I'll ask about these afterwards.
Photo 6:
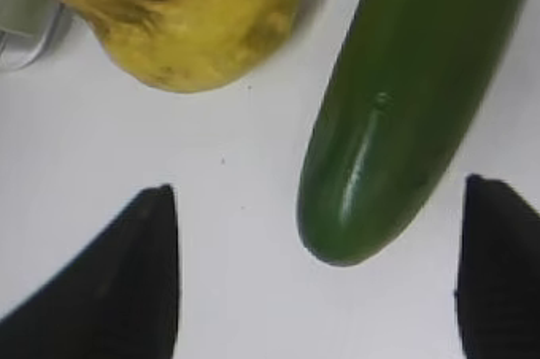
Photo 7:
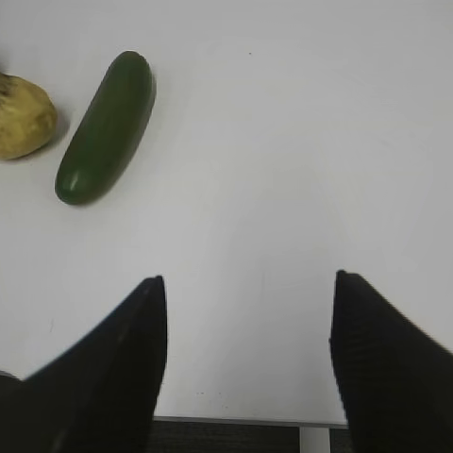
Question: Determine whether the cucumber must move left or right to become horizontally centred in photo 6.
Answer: Left

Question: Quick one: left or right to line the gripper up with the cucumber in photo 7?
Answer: Left

